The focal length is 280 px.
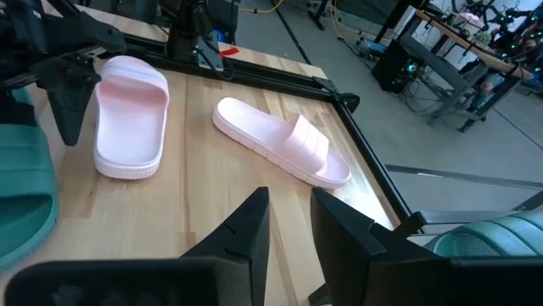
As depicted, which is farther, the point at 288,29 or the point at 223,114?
the point at 288,29

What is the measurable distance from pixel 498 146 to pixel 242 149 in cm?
404.0

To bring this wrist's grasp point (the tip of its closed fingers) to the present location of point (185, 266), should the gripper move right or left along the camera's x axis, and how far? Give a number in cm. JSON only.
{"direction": "left", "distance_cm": 2.1}

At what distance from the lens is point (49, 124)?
0.353 metres

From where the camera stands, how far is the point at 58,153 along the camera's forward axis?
33.0 centimetres

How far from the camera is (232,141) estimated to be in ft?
1.505

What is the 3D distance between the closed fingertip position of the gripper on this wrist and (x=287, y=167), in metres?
0.337

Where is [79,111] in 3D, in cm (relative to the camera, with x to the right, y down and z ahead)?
(-19.0, -3.9, 27.3)

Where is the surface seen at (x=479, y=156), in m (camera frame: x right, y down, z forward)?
(2.243, 0.064, 2.940)

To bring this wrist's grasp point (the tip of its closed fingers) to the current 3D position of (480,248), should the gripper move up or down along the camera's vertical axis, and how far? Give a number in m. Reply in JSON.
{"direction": "down", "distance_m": 0.048}

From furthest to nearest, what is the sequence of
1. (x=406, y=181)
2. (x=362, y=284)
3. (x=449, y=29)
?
(x=449, y=29)
(x=406, y=181)
(x=362, y=284)

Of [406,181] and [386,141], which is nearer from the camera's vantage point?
[406,181]

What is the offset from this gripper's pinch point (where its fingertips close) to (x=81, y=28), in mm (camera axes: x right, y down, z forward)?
(-175, -125, 129)

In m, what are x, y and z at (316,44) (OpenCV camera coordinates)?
(0.627, -1.433, 3.737)

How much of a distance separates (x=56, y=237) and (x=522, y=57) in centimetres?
394.1

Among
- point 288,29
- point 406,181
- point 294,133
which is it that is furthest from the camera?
point 288,29

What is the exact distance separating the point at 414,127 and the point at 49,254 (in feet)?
10.497

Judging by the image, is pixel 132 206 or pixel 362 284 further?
pixel 132 206

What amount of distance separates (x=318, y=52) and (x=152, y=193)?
353.2cm

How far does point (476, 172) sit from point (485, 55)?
114.9 centimetres

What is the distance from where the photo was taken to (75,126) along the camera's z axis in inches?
10.54

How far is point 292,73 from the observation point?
689mm

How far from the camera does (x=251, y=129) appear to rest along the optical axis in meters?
0.460

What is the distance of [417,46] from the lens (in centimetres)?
326.4

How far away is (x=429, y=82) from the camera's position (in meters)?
3.366

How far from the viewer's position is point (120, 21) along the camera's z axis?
0.598 m

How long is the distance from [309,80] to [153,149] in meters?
0.455
